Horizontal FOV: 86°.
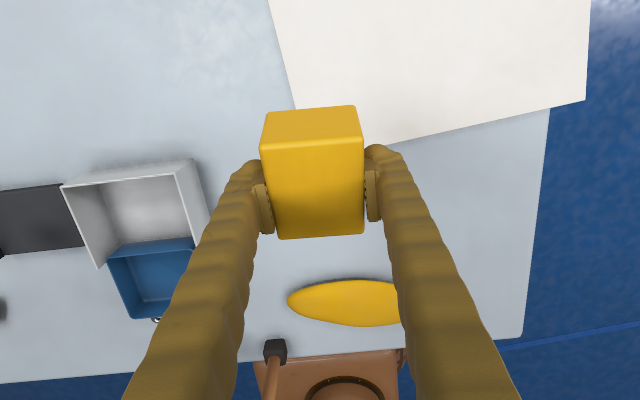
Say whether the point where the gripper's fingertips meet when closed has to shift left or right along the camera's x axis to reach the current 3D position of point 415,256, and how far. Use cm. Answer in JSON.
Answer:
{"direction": "right", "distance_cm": 3.3}

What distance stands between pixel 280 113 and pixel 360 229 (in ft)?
0.284

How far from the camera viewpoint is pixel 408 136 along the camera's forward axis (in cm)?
56.0

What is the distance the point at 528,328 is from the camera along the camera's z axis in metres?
1.700

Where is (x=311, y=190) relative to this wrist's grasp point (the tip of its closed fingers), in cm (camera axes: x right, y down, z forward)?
(-0.3, 0.6, -3.6)

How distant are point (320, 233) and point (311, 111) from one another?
0.247ft

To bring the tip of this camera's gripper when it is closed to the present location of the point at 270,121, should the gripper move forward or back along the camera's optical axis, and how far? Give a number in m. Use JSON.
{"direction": "back", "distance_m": 0.031}

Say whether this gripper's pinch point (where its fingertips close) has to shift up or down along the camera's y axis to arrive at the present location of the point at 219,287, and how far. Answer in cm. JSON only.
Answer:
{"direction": "down", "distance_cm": 4.0}

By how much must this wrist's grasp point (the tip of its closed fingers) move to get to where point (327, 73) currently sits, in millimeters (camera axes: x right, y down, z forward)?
(13, -180, 291)

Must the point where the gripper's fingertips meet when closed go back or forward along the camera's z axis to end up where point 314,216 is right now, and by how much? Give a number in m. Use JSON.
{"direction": "back", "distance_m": 0.023}

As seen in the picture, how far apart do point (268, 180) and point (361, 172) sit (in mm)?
52

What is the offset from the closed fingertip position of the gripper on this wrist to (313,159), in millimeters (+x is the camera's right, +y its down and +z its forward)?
(-2, -10, -48)

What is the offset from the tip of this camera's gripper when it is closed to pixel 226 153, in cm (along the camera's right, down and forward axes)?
(-15.4, -6.6, 34.5)

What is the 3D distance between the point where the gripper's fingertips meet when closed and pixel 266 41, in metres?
0.364

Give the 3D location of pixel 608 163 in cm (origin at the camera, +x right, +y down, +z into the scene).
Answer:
(114.0, -14.4, 137.2)

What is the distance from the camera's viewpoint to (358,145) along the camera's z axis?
18.0cm

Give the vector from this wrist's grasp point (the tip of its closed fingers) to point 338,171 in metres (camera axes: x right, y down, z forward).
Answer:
(0.012, -0.005, -0.043)

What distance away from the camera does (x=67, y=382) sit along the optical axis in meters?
1.877

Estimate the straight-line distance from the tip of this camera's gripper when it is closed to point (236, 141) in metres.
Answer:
0.373

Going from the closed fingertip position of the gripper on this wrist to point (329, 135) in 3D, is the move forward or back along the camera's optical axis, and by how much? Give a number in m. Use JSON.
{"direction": "back", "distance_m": 0.051}
